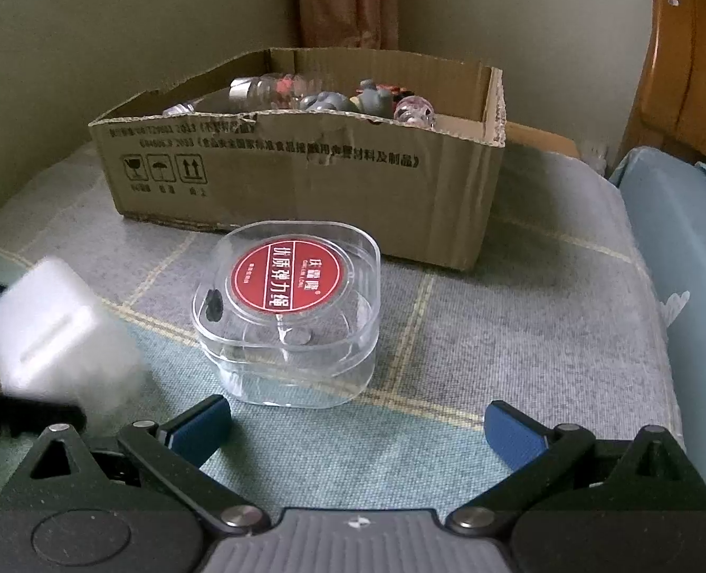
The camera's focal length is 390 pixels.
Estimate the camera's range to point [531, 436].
95 mm
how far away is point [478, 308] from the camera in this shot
191 mm
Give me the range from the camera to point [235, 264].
154 mm
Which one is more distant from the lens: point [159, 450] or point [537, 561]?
Point [159, 450]
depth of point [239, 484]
126 mm
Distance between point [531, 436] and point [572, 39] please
1192 mm
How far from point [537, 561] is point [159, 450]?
77 mm
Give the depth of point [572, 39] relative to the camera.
823 mm
